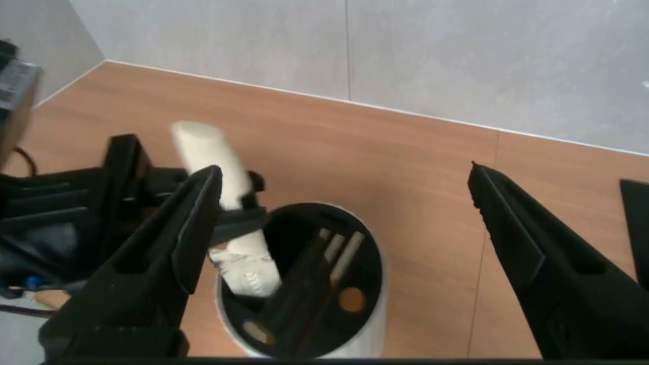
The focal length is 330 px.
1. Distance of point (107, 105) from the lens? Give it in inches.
about 33.5 in
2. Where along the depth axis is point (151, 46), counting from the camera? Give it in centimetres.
about 80.6 cm
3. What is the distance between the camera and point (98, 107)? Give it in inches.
about 33.6 in
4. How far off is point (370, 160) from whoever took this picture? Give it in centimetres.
about 61.0 cm
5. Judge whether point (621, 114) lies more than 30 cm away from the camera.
yep
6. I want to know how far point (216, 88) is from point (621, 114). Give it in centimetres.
about 78.9 cm
